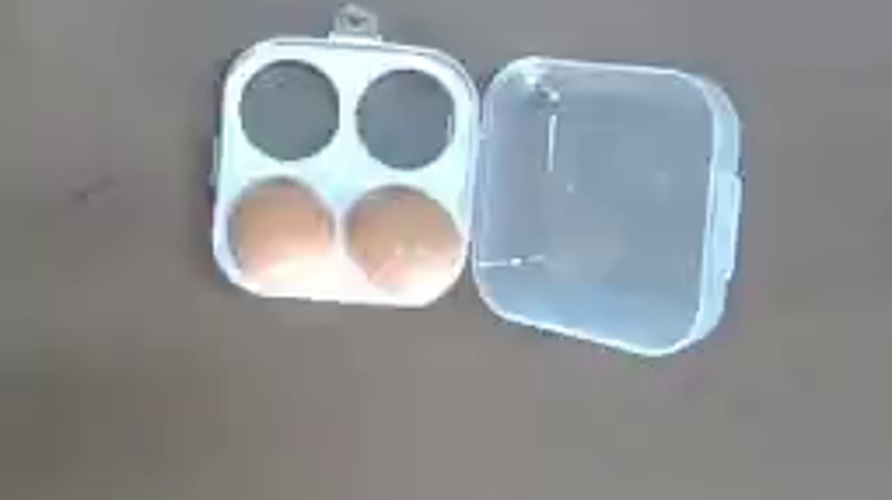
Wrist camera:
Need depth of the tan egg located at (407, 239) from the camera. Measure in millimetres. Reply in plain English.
Somewhere near 526 mm.
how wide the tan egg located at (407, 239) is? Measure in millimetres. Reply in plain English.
My estimate is 48 mm.
